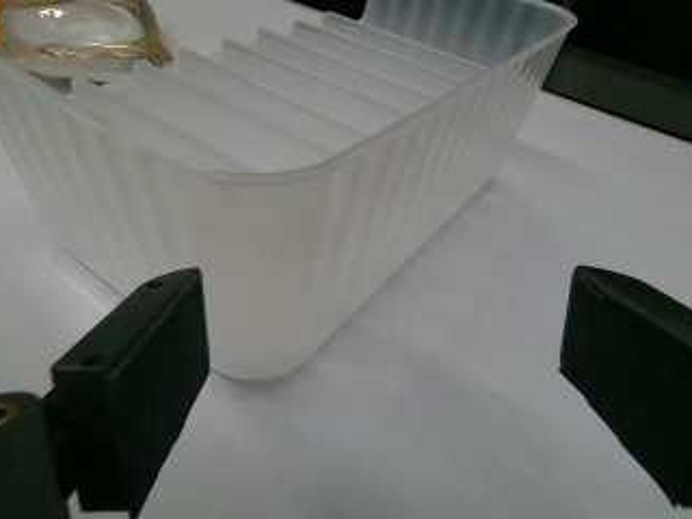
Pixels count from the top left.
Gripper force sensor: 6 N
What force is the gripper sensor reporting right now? The gripper force sensor reads 6 N.
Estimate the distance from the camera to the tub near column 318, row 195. ~10.4 centimetres
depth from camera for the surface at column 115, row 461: ~6.3 centimetres
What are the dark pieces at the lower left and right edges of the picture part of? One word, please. Gripper
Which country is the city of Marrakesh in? Morocco
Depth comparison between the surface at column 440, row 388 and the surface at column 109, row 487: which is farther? The surface at column 440, row 388
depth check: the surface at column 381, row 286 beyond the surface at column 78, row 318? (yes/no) Yes
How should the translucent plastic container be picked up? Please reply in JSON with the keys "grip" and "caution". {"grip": "pinch one thin side wall near the rim", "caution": "squeeze gently so the plastic does not bend, and keep it level"}
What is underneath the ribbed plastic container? A white surface
